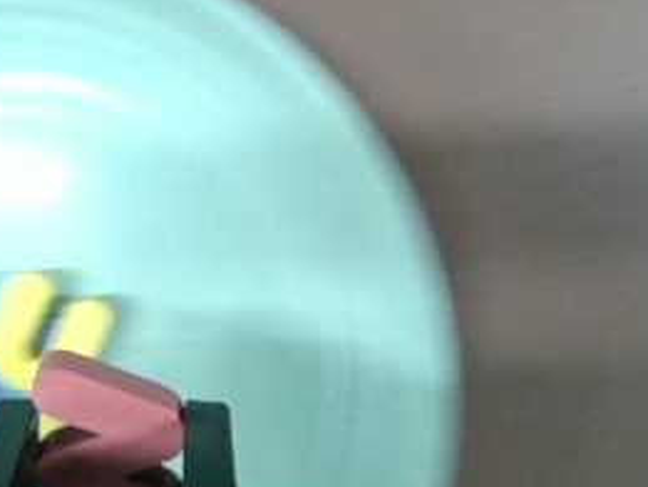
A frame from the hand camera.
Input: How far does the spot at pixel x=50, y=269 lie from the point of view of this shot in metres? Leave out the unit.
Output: 0.22
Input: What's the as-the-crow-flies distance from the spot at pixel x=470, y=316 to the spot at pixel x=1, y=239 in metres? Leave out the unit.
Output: 0.11
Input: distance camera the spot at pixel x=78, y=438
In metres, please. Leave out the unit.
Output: 0.15
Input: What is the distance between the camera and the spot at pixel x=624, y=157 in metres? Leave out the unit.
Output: 0.24
